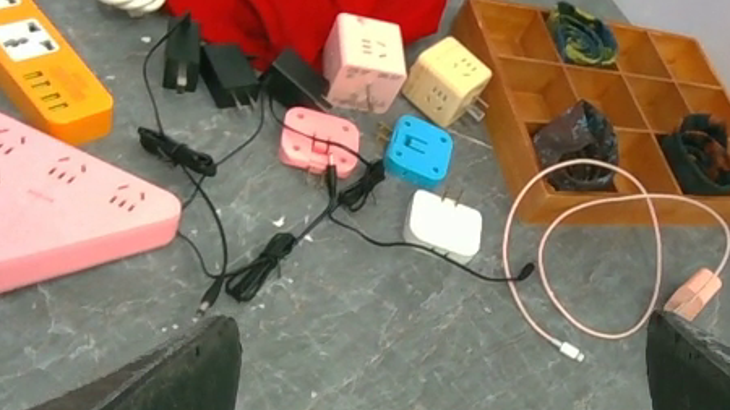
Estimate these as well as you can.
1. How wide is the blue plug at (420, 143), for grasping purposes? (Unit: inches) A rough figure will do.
2 in.
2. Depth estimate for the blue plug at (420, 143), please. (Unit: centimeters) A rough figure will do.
64 cm.
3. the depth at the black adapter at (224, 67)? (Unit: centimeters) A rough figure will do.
57 cm.
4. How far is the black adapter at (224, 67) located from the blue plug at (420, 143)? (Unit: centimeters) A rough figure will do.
18 cm.
